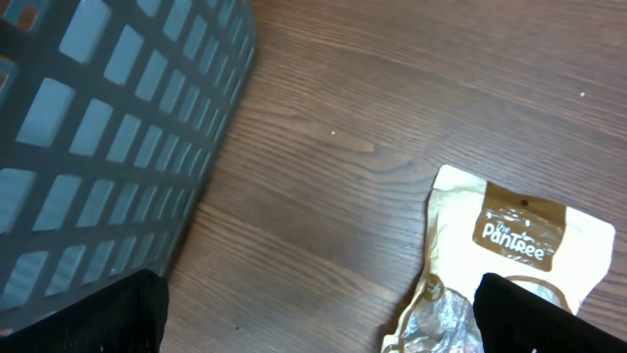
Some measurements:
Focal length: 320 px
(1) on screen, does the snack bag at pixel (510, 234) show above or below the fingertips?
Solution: Above.
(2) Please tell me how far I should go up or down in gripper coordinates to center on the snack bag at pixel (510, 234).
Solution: Down 3.7 inches.
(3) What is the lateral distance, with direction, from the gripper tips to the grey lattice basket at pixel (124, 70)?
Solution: Left 3.6 inches.
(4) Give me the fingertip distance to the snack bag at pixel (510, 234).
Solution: 9.8 inches.
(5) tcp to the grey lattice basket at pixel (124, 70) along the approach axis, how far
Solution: 3.5 inches.
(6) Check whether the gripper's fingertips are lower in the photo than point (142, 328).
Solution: No.
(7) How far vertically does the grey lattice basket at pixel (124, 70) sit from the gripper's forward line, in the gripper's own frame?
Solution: Up 2.0 inches.
